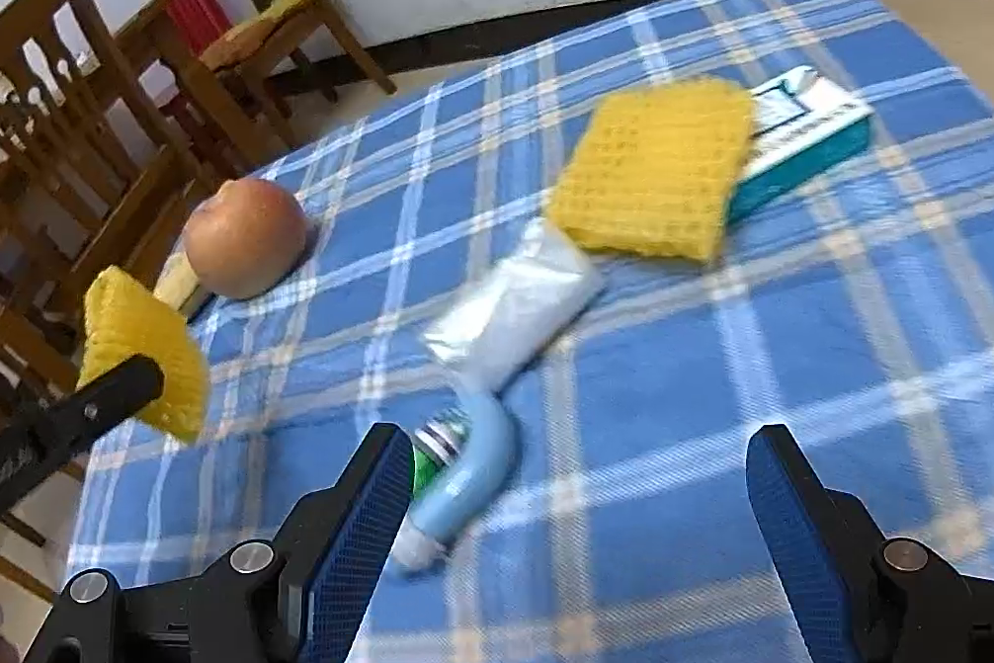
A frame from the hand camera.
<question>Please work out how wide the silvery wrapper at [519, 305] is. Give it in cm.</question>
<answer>3.4</answer>
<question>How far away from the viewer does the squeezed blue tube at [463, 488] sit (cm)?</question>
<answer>18.6</answer>
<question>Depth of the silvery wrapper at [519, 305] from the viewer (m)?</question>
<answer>0.218</answer>
